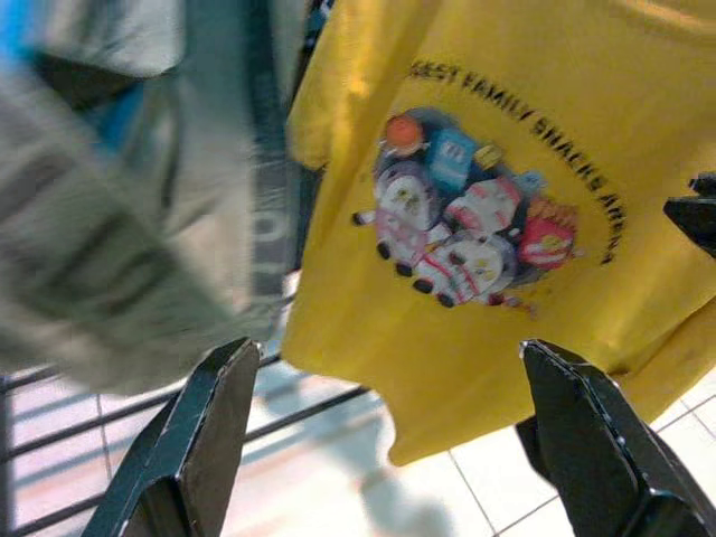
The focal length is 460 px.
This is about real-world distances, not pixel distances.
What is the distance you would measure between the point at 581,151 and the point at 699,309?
0.14 metres

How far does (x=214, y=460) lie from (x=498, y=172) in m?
0.35

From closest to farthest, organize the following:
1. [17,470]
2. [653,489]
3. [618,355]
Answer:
1. [653,489]
2. [618,355]
3. [17,470]

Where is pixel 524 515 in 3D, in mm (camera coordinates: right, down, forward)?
(304, 464, 850)

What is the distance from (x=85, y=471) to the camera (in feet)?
2.46

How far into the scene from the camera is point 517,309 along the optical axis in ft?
1.44

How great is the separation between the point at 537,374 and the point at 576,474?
0.03m

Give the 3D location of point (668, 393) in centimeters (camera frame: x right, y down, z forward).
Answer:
(23.6, 9.6, 34.8)

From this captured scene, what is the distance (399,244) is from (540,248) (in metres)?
0.14

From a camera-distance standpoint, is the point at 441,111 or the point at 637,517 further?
the point at 441,111

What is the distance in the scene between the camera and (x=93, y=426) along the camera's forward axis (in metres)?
0.79

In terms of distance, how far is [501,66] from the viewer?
34.3 centimetres

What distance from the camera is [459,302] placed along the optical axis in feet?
1.55

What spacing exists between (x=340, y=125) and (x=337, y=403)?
1.933ft

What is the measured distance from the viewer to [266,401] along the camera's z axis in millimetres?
870

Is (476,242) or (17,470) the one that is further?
(17,470)

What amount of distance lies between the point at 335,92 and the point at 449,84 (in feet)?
0.36

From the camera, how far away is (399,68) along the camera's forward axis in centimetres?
39.4

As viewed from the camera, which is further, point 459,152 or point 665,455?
point 459,152

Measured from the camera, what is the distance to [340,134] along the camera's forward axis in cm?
44.7

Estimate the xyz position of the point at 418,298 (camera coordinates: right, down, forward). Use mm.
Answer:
(62, 32, 501)

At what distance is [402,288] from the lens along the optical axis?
50.9 centimetres

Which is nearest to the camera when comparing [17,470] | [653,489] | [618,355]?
[653,489]
